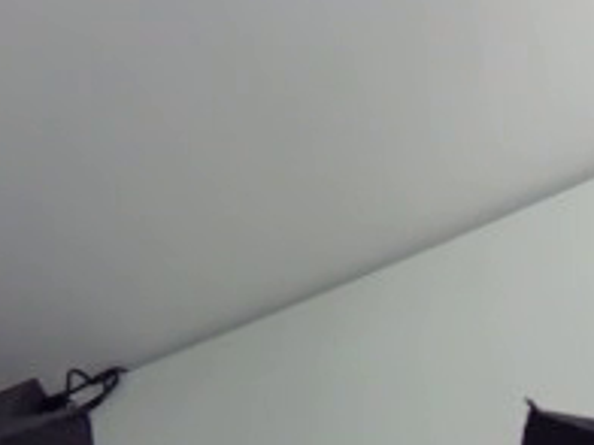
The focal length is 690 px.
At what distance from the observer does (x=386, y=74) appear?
0.789 meters

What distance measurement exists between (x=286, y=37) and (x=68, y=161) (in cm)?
31.0

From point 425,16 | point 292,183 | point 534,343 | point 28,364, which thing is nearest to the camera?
point 534,343

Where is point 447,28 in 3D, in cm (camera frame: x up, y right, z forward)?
(22.7, 17.4, 77.1)

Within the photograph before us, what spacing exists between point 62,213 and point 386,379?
47.9cm

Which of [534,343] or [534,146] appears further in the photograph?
[534,146]

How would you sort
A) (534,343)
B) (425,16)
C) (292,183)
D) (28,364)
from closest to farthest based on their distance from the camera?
(534,343) < (425,16) < (292,183) < (28,364)

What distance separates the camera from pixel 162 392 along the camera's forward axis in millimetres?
799

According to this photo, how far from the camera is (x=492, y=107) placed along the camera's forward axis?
798mm

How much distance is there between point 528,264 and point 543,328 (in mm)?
132

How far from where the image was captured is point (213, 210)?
84.6 cm

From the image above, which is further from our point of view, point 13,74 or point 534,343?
point 13,74

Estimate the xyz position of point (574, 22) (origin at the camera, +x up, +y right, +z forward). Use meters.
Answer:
(0.244, 0.334, 0.763)

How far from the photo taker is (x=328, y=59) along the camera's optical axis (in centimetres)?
78.6

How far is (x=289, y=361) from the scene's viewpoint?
0.725 m

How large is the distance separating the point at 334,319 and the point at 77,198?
1.172ft

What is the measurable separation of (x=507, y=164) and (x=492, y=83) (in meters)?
0.103

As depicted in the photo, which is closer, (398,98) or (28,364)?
(398,98)

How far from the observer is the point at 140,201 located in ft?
2.770

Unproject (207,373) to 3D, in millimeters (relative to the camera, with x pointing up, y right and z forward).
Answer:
(-178, -105, 793)

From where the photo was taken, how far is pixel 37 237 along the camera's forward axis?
86.1 centimetres

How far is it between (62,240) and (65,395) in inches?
8.17

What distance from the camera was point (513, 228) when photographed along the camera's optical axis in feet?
2.575
